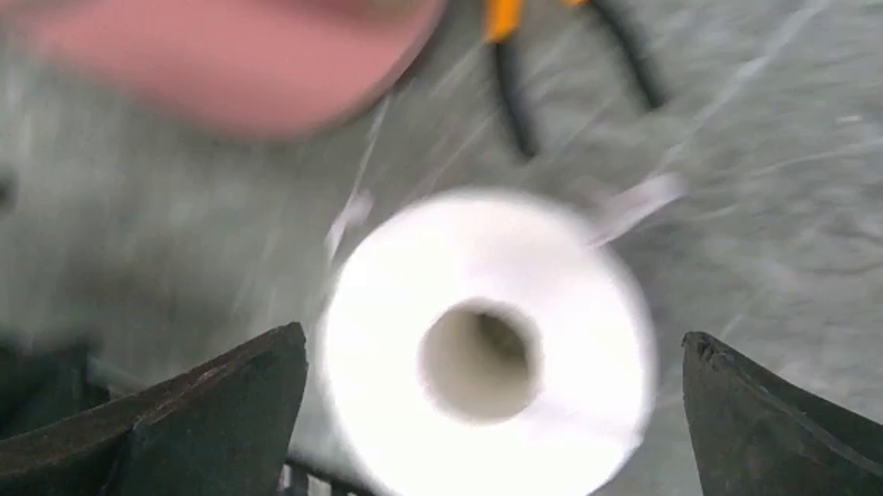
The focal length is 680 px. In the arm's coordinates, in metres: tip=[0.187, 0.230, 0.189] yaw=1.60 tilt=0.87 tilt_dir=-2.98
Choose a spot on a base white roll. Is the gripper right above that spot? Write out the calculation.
Base white roll: at (486, 330)
Going straight down, the gripper lands at: (530, 315)
Offset right in the picture ≈ -0.017 m
Offset up in the picture ≈ -0.007 m
Picture right, in the arm's axes = (cos(yaw), sin(yaw)) = (cos(1.60), sin(1.60)) = (-0.029, 1.000)
Picture up, in the arm's axes = (-sin(yaw), cos(yaw)) = (-1.000, -0.029)
Move = offset right × picture right + offset up × picture up = -0.017 × (-0.029, 1.000) + (-0.007) × (-1.000, -0.029) = (0.007, -0.017) m
New position = tip + move = (0.187, 0.230) + (0.007, -0.017) = (0.194, 0.213) m
Distance to move = √(0.007² + (-0.017)²) = 0.018 m
Lined up (within 0.02 m)? 0.018 < 0.02, so yes
